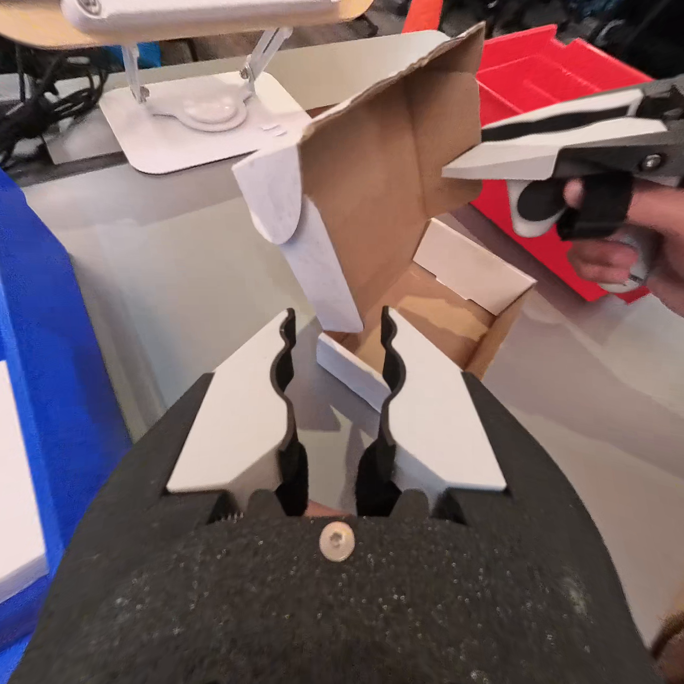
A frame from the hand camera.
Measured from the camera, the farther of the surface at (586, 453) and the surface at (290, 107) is the surface at (290, 107).
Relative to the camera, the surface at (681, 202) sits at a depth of 147 mm.
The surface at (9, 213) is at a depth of 172 mm.
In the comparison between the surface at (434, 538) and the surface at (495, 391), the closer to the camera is the surface at (434, 538).
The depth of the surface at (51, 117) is 311 mm.
